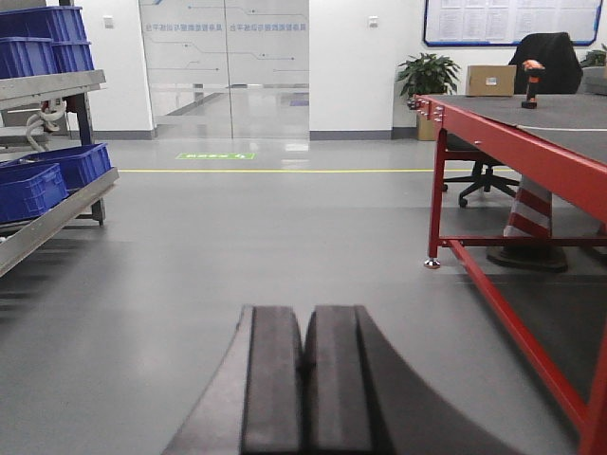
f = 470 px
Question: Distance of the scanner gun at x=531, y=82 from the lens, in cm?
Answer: Roughly 197.6cm.

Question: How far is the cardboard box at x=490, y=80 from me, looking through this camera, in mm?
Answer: Close to 2409mm.

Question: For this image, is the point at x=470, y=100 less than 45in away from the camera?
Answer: no

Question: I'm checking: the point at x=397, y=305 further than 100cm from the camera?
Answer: yes

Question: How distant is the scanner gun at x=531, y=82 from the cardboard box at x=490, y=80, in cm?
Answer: About 45.4cm apart.

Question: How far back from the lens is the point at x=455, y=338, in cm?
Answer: Maybe 172.8cm.

